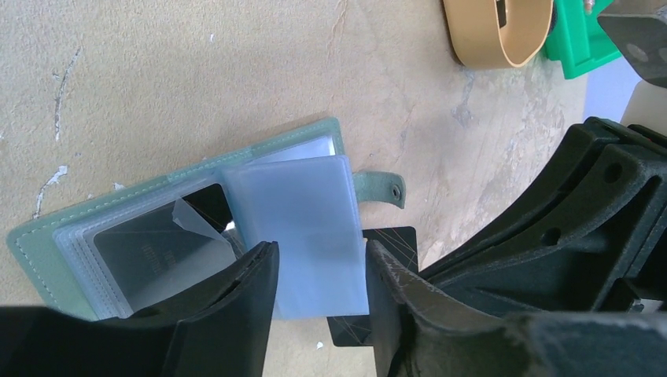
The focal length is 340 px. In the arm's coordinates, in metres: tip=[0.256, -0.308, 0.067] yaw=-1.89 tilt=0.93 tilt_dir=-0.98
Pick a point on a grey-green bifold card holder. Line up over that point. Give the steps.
Grey-green bifold card holder: at (103, 237)
Where the gripper would land: (306, 242)
Offset right in the picture ~ -0.076 m
Offset up in the picture ~ 0.009 m
Picture right, in the arm's axes = (cos(yaw), sin(yaw)) = (cos(-1.89), sin(-1.89)) = (-0.314, -0.949)
Picture up, in the arm's axes = (-sin(yaw), cos(yaw)) = (0.949, -0.314)
Move = offset right * picture right + offset up * picture up = -0.076 * (-0.314, -0.949) + 0.009 * (0.949, -0.314) = (0.032, 0.069) m
Target = tip + move = (0.256, -0.308) + (0.032, 0.069) = (0.288, -0.239) m
Length of the move = sqrt(0.032**2 + 0.069**2) = 0.076 m
Already lined up (within 0.02 m)? 0.076 >= 0.02, so no
